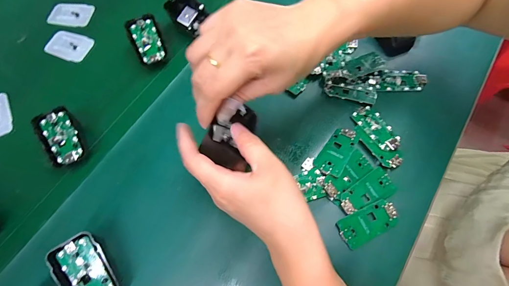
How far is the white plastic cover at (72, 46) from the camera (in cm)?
41.3
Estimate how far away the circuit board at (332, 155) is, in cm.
31.4
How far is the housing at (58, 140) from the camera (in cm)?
32.9
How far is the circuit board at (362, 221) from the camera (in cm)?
28.8
